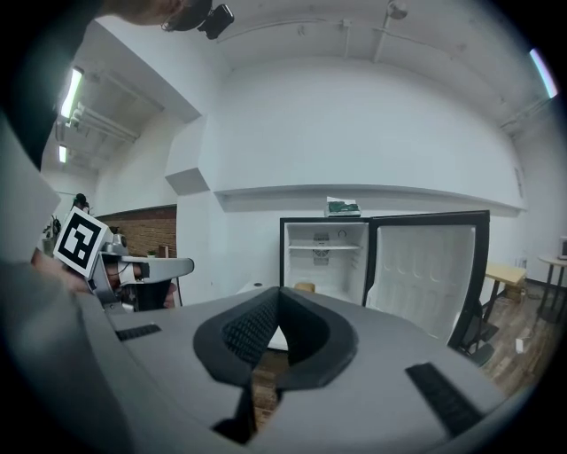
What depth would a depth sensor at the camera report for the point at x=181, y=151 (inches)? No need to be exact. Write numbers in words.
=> thirty-four inches
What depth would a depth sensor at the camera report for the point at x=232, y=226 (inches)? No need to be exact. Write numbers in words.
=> forty-four inches
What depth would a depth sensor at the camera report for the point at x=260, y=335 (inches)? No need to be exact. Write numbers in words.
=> three inches
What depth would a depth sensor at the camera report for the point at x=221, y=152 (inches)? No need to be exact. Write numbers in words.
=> thirty-nine inches
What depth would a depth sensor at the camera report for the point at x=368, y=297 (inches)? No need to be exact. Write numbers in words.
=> eighteen inches
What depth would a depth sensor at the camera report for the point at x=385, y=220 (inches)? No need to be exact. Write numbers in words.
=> seventeen inches
